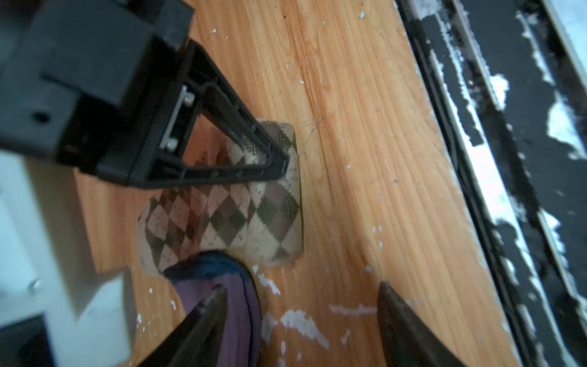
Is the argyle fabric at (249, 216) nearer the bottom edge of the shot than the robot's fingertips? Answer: Nope.
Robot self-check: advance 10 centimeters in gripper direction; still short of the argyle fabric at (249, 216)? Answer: Nope.
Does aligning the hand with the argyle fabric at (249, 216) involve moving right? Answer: Nope.
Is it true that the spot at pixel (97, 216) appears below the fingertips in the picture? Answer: Nope.
